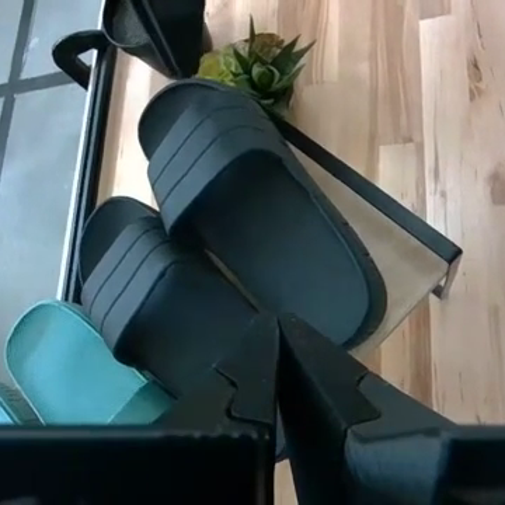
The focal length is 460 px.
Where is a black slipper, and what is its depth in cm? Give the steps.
Position in the image: (281, 205)
Edges: (212, 252), (310, 179)
Apparent size = √((310 - 212)² + (252 - 179)²) = 122 px
True size ≈ 7.5 cm
Depth = focal length × true size / apparent size = 460 × 7.5 / 122 = 28.3 cm
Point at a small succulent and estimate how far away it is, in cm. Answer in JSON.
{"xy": [256, 65], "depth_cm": 44.5}
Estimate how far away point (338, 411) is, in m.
0.061
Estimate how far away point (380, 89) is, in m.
0.496
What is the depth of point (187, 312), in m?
0.284
